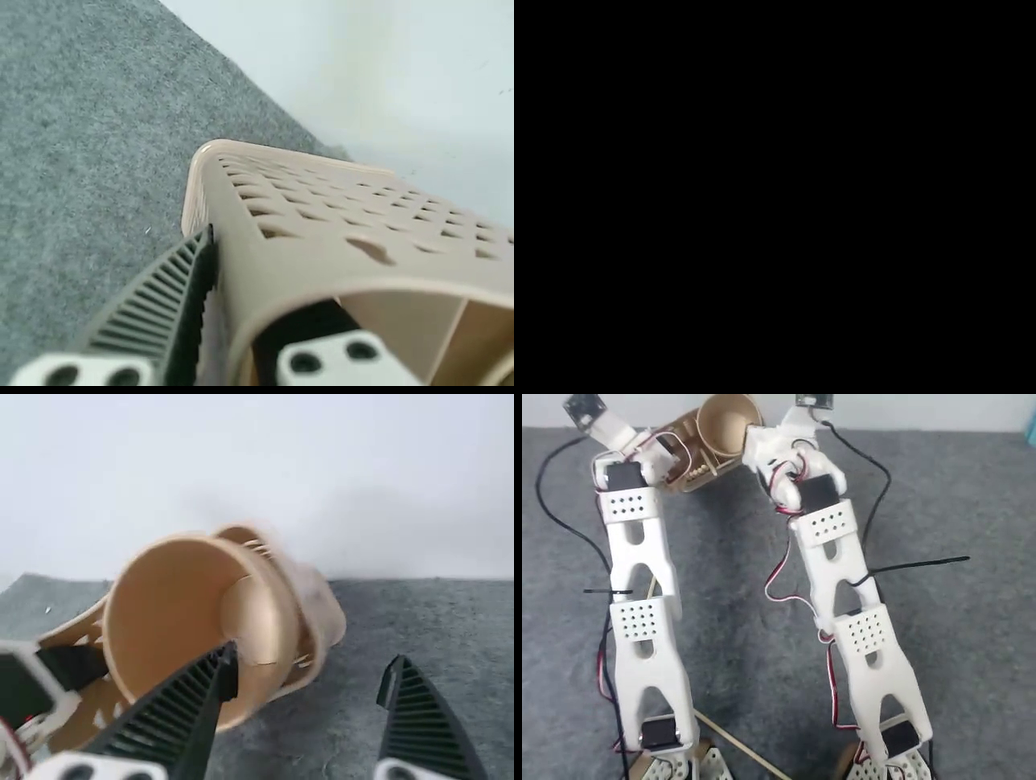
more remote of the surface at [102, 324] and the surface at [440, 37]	surface at [440, 37]
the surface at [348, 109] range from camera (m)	0.23
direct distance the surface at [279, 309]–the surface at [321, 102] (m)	0.17
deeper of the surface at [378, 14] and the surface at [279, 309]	surface at [378, 14]
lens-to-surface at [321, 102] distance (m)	0.23
